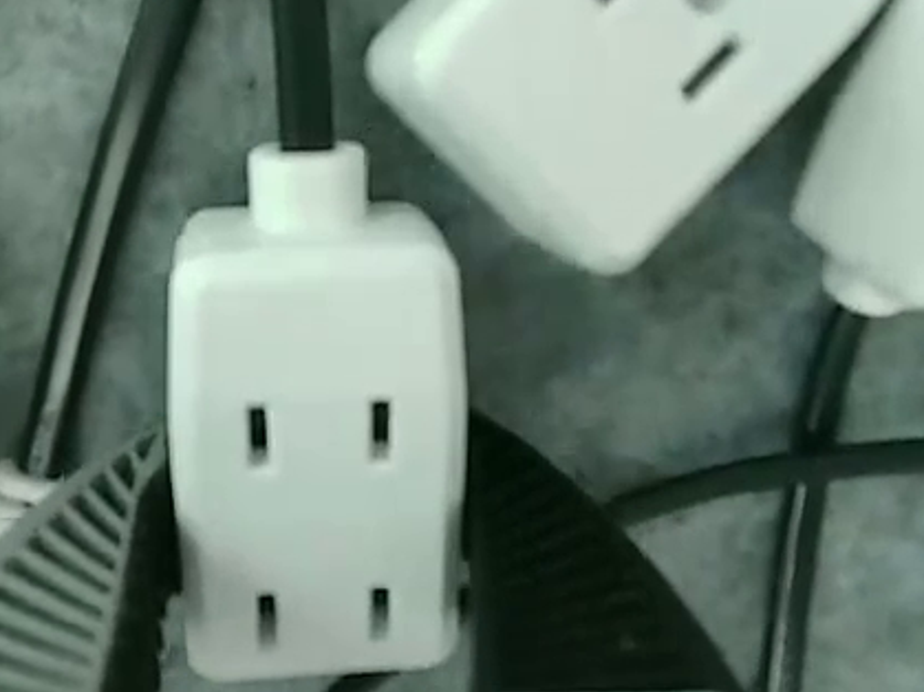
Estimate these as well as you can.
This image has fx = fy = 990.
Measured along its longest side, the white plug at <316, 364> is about 5.4 cm.
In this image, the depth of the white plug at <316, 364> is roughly 9.4 cm.
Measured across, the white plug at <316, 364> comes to 2.9 cm.
